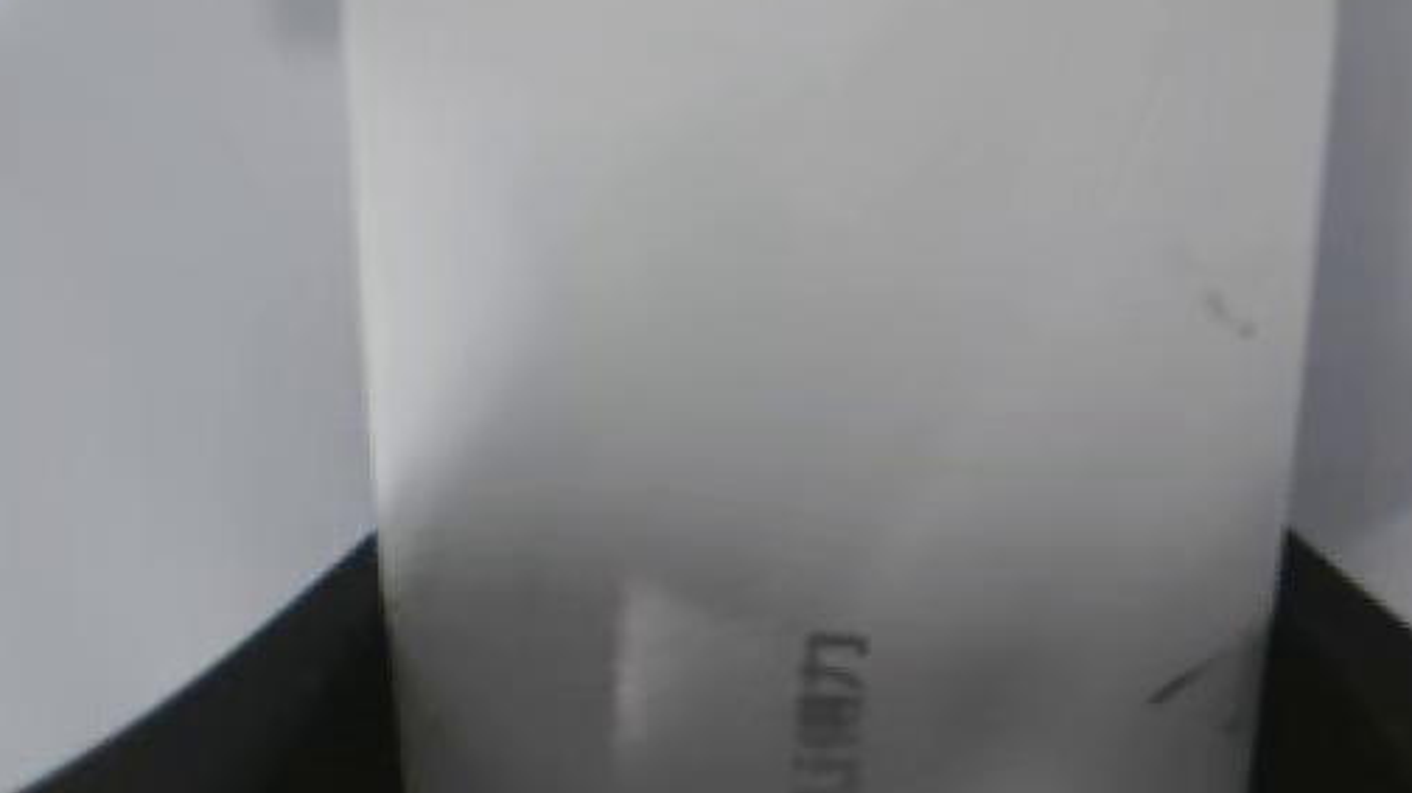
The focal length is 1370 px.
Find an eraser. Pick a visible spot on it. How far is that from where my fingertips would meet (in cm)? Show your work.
Where the fingertips would meet: at (819, 581), depth ≈ 12.1 cm
Eraser: at (841, 402), depth ≈ 8.7 cm
Ahead = object depth - fingertip depth = 8.7 - 12.1 = -3.4 cm
Right of the fingertips ≈ 0.2 cm
Down from the fingertips ≈ -1.9 cm
Straight-line distance = √(ahead² + right² + down²) = √((-3.4)² + 0.2² + (-1.9)²) = 3.9 cm
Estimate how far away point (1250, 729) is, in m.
0.096
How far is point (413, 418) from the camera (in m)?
0.090
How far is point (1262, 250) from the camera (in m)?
0.085
